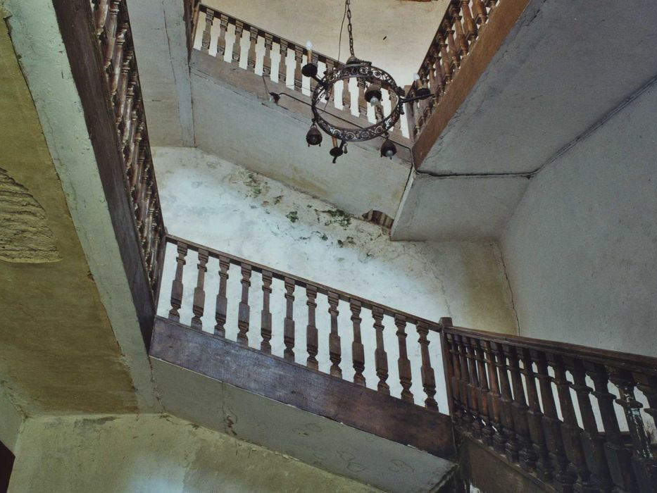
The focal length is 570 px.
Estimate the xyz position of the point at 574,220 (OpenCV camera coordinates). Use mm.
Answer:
(2038, -218, 4736)

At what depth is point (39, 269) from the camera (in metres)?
3.15

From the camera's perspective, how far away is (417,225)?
591 centimetres

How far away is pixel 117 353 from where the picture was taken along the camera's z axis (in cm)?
392

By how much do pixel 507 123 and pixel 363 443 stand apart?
8.66 ft

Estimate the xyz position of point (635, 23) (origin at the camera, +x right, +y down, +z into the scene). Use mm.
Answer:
(1819, -1320, 3394)

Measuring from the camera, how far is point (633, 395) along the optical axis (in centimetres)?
203

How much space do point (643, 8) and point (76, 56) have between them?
304 centimetres

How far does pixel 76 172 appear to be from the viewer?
8.45 ft

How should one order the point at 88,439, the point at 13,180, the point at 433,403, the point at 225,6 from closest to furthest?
the point at 13,180 < the point at 433,403 < the point at 88,439 < the point at 225,6

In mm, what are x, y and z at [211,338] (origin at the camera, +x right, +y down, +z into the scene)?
(-807, 634, 3951)

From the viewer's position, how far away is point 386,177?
5625mm

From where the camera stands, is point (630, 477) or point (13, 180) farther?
point (13, 180)

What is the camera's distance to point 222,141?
6288 mm

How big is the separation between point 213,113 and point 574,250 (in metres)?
3.75

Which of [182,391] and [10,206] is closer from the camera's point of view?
[10,206]

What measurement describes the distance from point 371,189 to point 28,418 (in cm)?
372

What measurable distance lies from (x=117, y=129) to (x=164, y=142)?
3.75m

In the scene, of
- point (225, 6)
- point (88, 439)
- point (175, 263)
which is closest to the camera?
point (88, 439)

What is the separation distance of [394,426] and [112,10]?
2976 millimetres

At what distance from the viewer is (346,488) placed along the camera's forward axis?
14.6 feet

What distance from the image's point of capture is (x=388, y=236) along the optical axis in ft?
20.2

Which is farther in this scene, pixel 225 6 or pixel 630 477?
pixel 225 6
